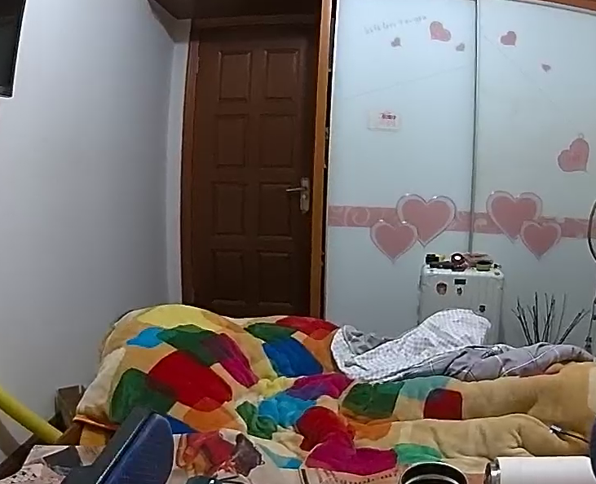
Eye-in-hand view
What's the depth to pixel x=493, y=93? 7.4 ft
what depth is pixel x=491, y=105 at 7.4 ft
Please tell me the depth of pixel x=230, y=107 as seen from the camera. 10.0 ft
Which of pixel x=432, y=436 and pixel x=256, y=99 is at the front, depth-wise? pixel x=432, y=436
How far back from the lens is pixel x=289, y=137? 9.9 ft
please estimate depth for pixel x=493, y=108 7.4 ft
Compute the norm of the vector from pixel x=493, y=108 to pixel x=256, y=99. 4.7 ft
